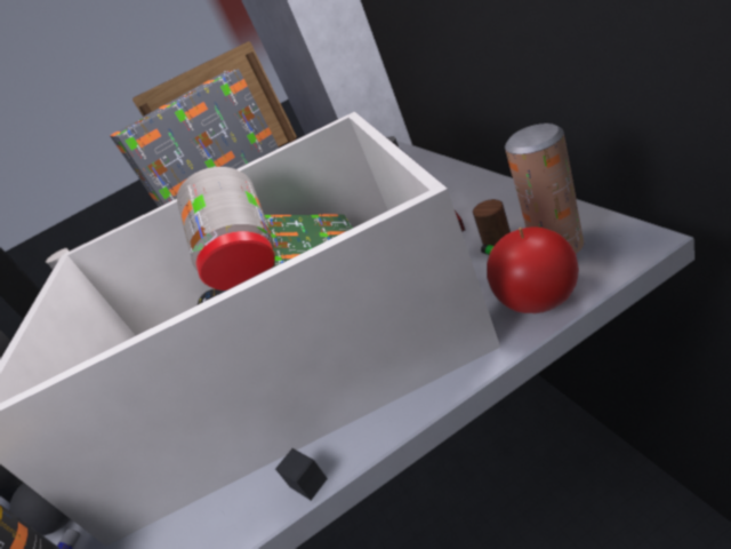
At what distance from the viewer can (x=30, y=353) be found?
0.477 meters

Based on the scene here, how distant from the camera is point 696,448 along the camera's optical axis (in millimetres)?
844

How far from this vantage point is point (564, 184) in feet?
1.605

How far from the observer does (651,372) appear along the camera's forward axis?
0.835 meters

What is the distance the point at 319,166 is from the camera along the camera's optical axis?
0.653m

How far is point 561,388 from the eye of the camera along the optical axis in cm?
118.8

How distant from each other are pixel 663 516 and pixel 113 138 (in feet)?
3.601

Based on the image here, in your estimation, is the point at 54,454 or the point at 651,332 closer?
the point at 54,454

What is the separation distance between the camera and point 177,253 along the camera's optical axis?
2.163ft

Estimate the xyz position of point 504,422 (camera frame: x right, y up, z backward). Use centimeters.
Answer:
(32.0, -34.1, -119.6)

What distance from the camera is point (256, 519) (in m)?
0.428

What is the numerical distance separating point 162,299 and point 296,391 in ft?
1.073

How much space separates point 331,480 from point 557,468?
2.601 feet

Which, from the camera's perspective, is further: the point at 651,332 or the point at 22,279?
the point at 22,279

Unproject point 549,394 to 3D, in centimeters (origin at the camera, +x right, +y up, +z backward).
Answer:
(43.1, -27.9, -121.0)

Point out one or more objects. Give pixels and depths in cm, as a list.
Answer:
- block [302,474]: 41.0 cm
- jar [224,228]: 49.5 cm
- cylinder [491,221]: 57.9 cm
- can [545,181]: 48.3 cm

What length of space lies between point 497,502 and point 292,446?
0.740 meters

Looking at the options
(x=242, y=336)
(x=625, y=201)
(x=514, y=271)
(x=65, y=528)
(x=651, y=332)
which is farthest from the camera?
(x=651, y=332)
